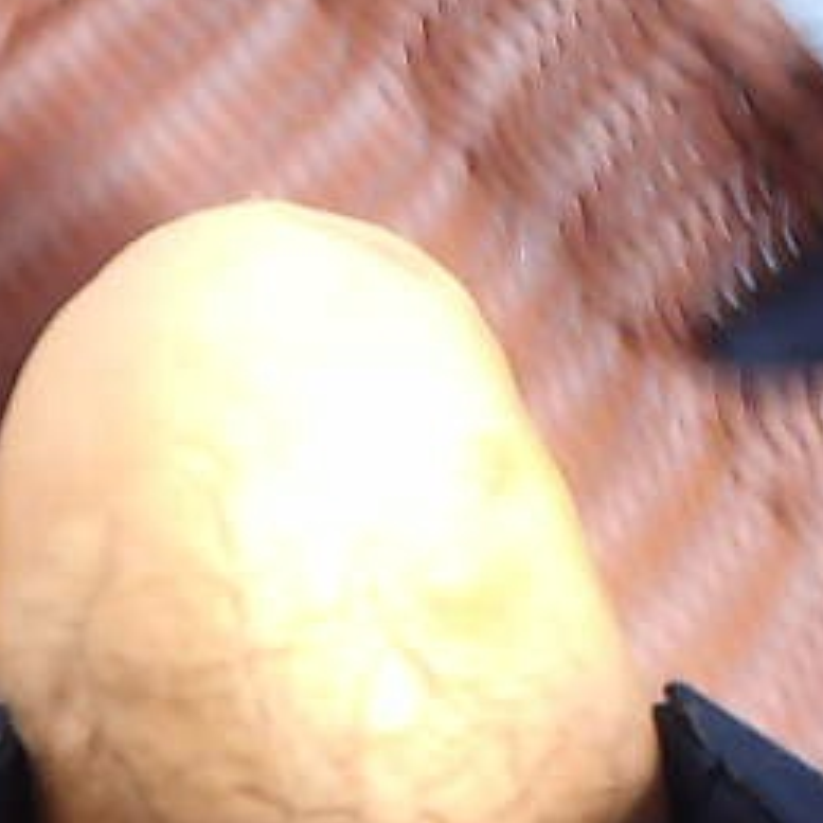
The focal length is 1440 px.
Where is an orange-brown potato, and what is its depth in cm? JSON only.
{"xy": [312, 697], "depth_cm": 11.9}
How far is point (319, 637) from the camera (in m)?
0.120
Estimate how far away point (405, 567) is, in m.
0.123
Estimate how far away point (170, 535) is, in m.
0.123
